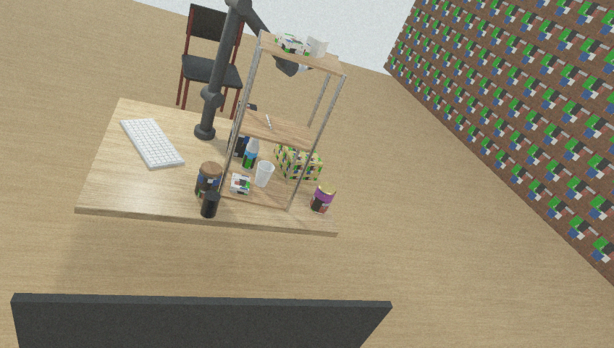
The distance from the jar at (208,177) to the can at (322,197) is 0.42 m.
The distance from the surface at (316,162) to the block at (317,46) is 0.56 m.
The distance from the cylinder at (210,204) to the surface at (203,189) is 0.09 m.
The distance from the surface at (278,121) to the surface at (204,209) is 0.39 m.
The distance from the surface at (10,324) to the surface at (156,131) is 0.95 m.
